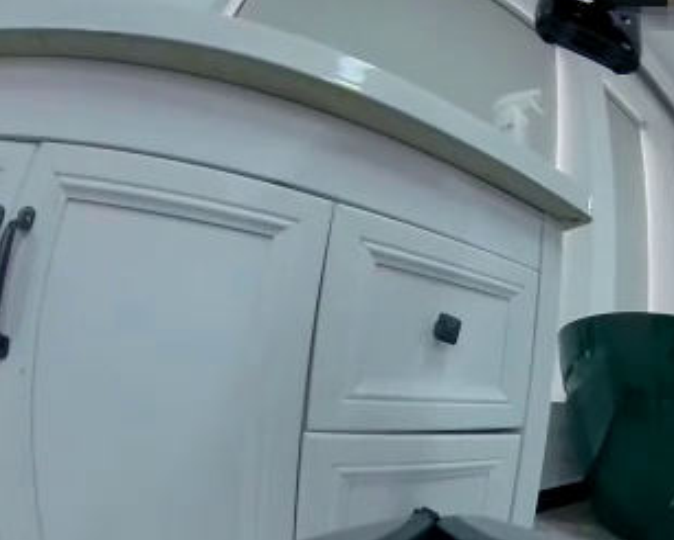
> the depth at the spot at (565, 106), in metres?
1.554 m or so.
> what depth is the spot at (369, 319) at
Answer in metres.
Its depth is about 0.330 m.
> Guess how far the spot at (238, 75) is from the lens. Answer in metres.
I'd estimate 0.329 m.
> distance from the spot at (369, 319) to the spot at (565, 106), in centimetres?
197.1 cm or so.
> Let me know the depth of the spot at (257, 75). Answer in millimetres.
About 327 mm from the camera.
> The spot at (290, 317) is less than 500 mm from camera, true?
yes
